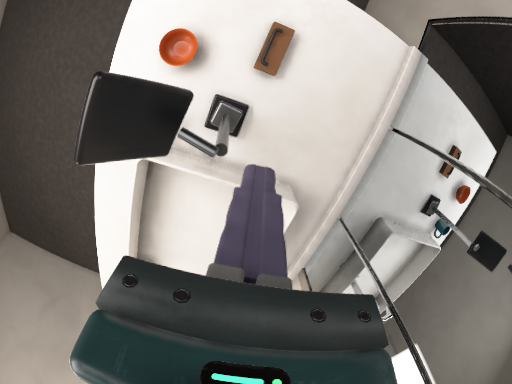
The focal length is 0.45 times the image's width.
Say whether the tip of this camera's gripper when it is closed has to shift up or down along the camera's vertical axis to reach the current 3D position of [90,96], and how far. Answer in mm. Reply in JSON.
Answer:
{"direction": "up", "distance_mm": 90}

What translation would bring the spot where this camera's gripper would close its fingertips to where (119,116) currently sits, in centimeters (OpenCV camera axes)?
(-16.6, -7.9, 6.5)

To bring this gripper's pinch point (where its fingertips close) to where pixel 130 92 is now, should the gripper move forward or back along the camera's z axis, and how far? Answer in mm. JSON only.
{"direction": "forward", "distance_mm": 57}

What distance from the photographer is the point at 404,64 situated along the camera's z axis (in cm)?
54.6

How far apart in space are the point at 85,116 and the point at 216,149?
7.20 inches

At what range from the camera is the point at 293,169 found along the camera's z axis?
2.334 feet

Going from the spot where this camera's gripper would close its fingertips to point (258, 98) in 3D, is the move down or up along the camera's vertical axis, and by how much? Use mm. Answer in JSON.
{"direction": "up", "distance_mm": 244}

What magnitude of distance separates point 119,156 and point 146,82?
0.347 ft

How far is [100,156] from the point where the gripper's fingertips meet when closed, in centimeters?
21.5

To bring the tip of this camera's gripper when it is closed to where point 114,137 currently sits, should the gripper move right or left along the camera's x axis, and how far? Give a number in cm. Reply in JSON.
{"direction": "left", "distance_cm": 18.0}

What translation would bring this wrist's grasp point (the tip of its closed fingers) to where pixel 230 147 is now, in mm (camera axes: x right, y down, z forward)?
(-76, -118, 490)

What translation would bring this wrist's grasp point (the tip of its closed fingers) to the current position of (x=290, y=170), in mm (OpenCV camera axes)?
(106, -56, 544)

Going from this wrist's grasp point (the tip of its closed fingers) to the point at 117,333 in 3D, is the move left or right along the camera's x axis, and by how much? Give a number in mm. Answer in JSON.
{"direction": "left", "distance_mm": 33}

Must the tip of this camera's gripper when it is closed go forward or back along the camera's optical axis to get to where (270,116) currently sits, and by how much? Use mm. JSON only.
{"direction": "forward", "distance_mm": 455}

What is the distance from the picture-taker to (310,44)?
0.528 metres

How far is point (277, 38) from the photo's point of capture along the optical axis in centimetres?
49.5

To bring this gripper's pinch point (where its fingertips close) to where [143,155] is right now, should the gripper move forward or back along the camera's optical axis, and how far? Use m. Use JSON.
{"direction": "forward", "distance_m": 0.145}

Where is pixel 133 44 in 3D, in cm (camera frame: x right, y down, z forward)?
(-33.5, -40.3, 47.6)

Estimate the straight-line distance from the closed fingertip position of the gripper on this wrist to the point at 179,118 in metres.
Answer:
0.223

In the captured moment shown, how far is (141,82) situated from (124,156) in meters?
0.106
